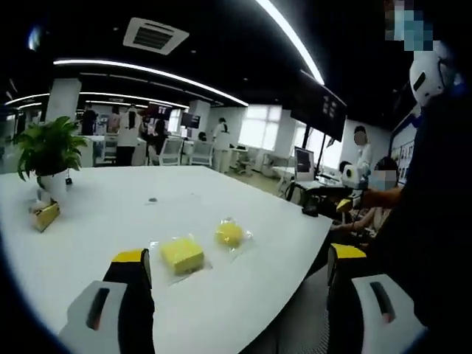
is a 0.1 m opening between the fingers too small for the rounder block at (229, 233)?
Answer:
no
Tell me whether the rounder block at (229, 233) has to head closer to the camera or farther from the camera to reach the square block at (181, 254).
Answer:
closer
